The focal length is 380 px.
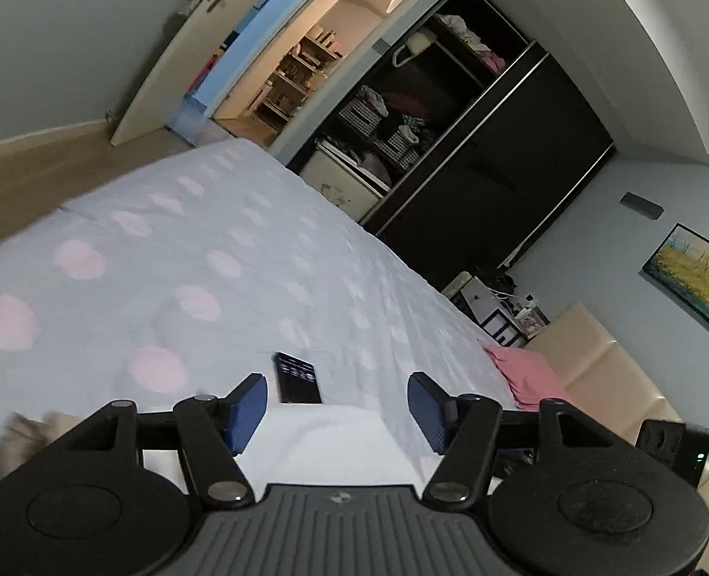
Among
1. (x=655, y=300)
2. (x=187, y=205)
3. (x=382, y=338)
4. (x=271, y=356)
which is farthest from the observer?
(x=655, y=300)

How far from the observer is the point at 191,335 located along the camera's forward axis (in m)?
0.383

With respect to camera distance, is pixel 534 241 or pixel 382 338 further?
pixel 534 241

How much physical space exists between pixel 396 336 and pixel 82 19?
4.451ft

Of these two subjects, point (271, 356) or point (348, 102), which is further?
point (348, 102)

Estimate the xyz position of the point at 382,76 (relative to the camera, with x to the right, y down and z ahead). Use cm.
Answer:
(21.4, -151.9, 240.4)

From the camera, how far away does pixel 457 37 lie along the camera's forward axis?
223.6cm

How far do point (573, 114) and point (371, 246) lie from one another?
2.213 metres

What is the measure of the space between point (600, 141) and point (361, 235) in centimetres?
238.4

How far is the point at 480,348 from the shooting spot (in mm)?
1037

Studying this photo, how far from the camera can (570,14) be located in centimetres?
179.2

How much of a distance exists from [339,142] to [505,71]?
1.327 metres

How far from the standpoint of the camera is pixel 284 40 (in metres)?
3.113

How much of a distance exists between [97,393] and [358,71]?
2521 mm

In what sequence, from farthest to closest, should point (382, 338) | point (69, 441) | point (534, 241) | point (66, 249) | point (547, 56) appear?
point (534, 241) > point (547, 56) > point (382, 338) > point (66, 249) > point (69, 441)

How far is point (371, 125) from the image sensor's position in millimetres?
2482

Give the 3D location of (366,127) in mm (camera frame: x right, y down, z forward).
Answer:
(94, -1127, 2486)

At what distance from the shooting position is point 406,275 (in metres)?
1.082

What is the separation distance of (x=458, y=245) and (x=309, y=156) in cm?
121.5

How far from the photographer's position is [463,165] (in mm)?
2393

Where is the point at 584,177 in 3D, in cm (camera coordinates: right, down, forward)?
(177.4, -84.8, 242.4)

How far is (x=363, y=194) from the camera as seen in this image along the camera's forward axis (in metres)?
2.579

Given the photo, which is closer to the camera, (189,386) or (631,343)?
(189,386)
